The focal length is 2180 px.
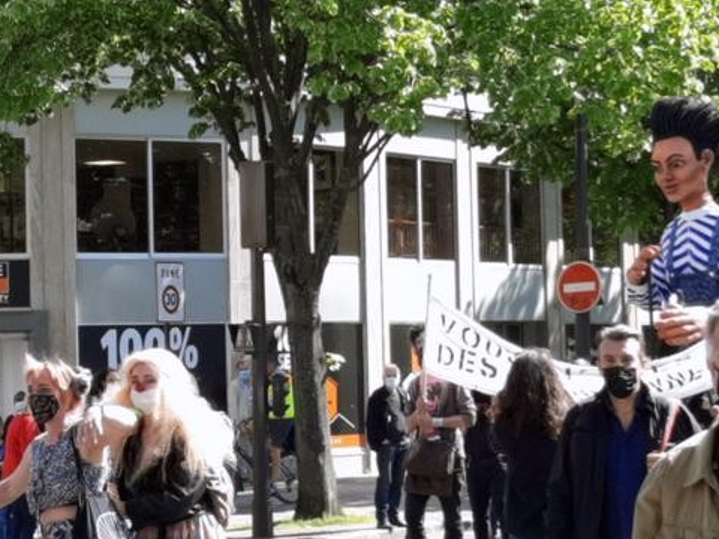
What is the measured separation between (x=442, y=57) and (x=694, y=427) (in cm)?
1523

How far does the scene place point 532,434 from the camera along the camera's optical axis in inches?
438

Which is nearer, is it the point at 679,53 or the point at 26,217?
the point at 679,53

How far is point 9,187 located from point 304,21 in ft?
46.0

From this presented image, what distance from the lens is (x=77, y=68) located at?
28071 millimetres

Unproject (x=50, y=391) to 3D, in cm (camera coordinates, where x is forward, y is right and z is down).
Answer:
(1123, -160, 63)

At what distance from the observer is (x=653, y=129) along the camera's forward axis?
6.98 metres

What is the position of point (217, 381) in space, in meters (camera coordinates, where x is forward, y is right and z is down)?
(35.80, -2.33, 1.83)

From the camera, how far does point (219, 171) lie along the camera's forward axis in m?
36.6

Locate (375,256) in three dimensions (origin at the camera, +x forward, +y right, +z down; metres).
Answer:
(38.87, 0.28, -0.23)

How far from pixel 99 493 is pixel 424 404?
27.9 ft

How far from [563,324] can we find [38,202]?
1313cm

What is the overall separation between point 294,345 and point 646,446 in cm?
1631

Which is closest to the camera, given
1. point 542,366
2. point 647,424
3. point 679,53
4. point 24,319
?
point 647,424

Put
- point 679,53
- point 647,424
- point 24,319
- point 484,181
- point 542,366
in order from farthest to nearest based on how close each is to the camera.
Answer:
point 484,181 > point 24,319 > point 679,53 > point 542,366 > point 647,424

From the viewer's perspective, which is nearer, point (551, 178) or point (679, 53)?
point (679, 53)

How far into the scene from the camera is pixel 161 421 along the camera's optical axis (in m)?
9.22

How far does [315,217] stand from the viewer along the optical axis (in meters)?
37.9

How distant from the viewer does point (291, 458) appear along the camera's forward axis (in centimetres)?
3142

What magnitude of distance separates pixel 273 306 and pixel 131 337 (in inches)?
158

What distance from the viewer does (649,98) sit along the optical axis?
78.6ft

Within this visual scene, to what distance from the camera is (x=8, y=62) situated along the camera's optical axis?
78.6 ft

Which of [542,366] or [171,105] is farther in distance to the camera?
[171,105]
